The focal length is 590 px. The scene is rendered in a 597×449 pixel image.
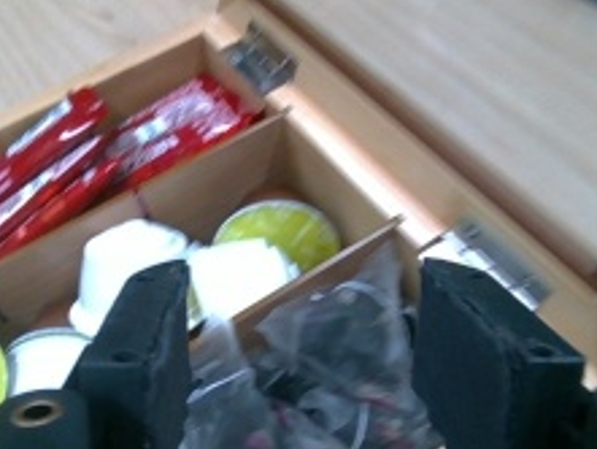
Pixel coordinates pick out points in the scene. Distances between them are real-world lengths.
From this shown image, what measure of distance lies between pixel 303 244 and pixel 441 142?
0.063 m

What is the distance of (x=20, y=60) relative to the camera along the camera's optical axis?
0.392 metres

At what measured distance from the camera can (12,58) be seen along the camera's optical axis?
39.3 centimetres

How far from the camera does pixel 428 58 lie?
227 millimetres

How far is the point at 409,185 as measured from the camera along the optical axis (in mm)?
213

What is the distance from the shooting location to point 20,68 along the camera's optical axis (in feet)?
1.268

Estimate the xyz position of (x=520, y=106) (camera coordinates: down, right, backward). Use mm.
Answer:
(-40, 75, -208)

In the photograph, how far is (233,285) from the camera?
20.7cm

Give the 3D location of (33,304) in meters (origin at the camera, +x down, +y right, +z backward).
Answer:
(0.032, -0.105, -0.224)

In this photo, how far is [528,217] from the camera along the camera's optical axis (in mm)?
187

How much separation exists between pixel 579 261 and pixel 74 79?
0.215m

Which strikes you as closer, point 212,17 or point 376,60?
point 376,60

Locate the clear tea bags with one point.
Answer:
[317, 412]

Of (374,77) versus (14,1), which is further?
(14,1)

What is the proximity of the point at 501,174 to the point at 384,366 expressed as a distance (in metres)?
0.072

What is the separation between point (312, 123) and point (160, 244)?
77mm

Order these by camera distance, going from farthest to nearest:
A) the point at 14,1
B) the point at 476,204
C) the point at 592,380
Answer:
1. the point at 14,1
2. the point at 476,204
3. the point at 592,380

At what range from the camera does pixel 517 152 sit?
0.198m
